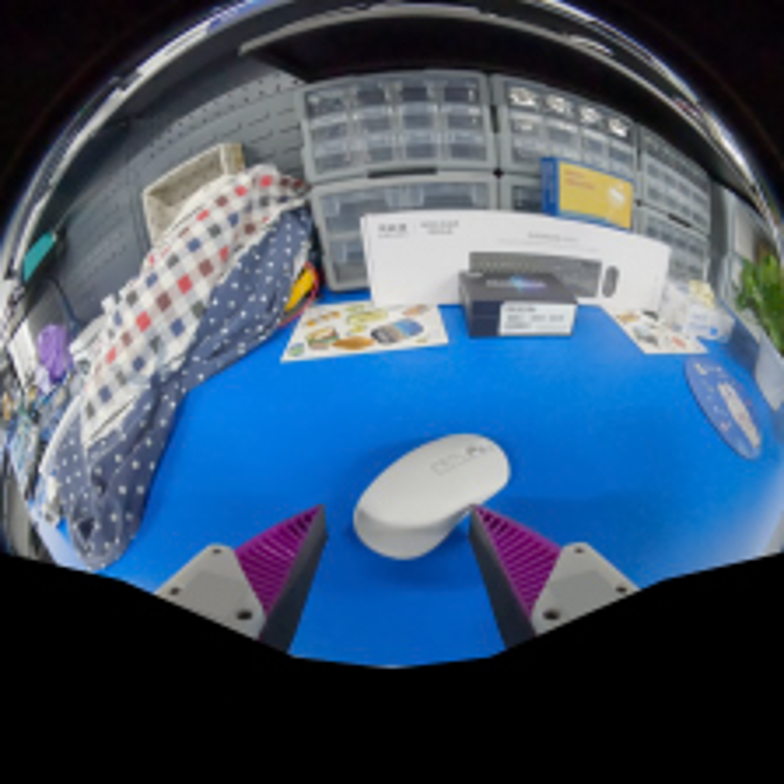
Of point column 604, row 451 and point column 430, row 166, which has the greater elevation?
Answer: point column 430, row 166
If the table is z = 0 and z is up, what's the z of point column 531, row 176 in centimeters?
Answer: 19.5 cm
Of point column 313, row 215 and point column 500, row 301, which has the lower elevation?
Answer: point column 500, row 301
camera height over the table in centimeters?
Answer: 20.7 cm
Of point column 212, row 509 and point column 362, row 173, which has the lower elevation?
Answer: point column 212, row 509
